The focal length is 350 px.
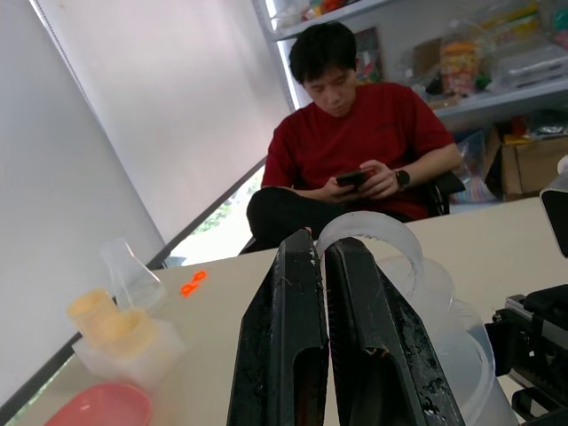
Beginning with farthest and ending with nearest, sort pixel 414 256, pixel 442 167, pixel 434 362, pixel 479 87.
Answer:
pixel 479 87, pixel 442 167, pixel 414 256, pixel 434 362

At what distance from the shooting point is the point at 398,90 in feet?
3.449

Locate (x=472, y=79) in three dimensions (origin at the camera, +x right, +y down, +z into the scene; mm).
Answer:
(788, -572, 1454)

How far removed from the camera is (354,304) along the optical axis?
2.57 inches

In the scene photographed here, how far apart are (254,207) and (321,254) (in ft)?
2.376

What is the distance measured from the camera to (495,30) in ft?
4.571

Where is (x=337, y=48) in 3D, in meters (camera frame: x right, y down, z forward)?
(0.143, -0.453, 0.943)

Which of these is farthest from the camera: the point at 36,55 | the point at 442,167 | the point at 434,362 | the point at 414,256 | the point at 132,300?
the point at 442,167

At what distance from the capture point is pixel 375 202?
984 mm

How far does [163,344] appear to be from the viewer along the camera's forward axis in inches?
17.40

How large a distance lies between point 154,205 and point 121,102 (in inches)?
11.57

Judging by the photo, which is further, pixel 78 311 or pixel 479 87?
pixel 479 87

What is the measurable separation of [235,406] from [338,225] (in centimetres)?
5.3

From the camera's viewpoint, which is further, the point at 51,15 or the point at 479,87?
the point at 479,87

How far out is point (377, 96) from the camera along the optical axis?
105.1 cm

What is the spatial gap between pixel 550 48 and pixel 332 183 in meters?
1.074

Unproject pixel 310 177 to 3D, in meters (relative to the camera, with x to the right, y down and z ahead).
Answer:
(0.081, -0.119, 1.119)

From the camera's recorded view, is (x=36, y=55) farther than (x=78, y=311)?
Yes

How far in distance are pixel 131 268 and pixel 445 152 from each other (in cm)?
87.9

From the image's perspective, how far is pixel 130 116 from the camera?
3.162ft

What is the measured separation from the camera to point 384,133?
1035mm

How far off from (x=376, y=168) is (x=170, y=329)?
0.666 metres

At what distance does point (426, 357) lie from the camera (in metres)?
0.062
